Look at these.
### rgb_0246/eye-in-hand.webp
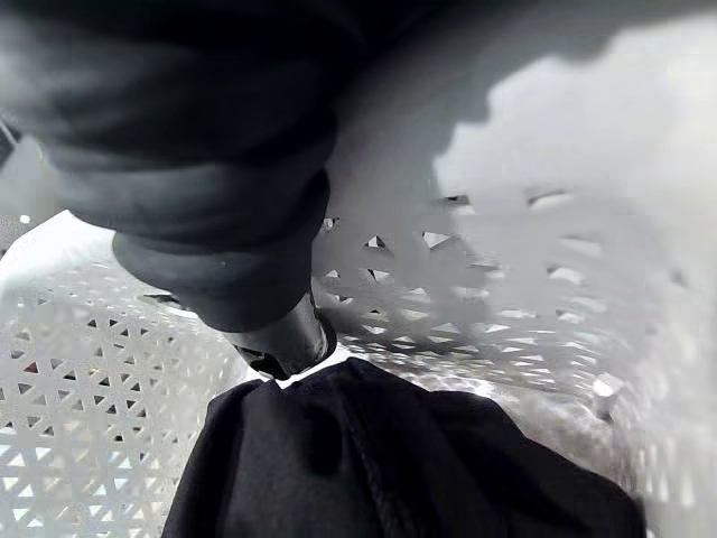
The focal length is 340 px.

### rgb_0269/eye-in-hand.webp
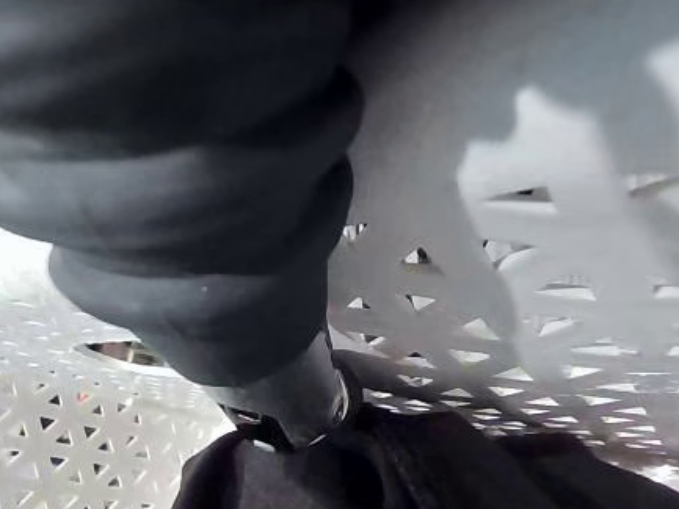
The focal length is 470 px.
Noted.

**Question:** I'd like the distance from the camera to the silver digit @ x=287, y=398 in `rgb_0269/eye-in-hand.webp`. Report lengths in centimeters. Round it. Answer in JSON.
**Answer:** {"estimate_cm": 8}

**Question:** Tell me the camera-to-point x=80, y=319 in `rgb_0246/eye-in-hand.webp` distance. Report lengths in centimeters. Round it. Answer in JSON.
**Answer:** {"estimate_cm": 19}

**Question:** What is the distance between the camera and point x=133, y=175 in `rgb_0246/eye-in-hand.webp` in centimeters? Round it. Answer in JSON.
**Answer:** {"estimate_cm": 5}

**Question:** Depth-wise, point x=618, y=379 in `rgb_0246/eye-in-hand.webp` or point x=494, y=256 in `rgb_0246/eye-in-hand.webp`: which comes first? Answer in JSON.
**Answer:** {"estimate": "point x=494, y=256 in `rgb_0246/eye-in-hand.webp`"}

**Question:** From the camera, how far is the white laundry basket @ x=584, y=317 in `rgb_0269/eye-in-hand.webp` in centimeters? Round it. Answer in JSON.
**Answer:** {"estimate_cm": 8}

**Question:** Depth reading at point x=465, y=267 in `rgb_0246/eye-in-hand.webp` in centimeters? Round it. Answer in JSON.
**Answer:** {"estimate_cm": 8}

